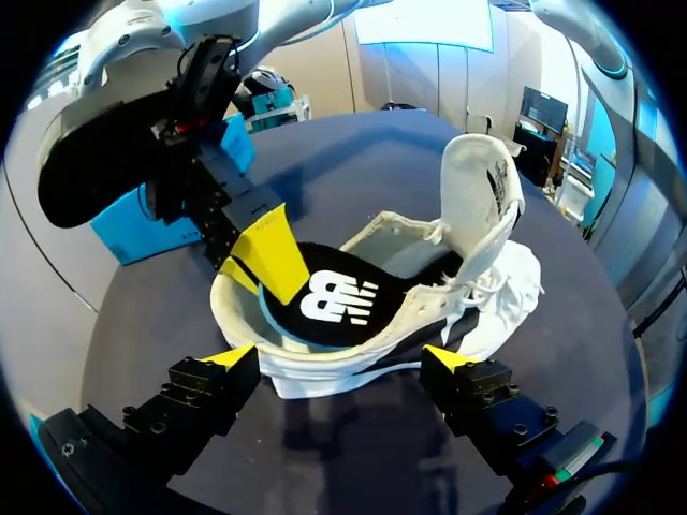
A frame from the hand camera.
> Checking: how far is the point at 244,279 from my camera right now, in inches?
About 4.1 in
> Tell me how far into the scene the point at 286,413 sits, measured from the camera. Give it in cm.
About 16.3 cm
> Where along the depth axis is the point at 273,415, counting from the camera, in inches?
About 6.4 in
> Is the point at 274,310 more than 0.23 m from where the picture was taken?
No
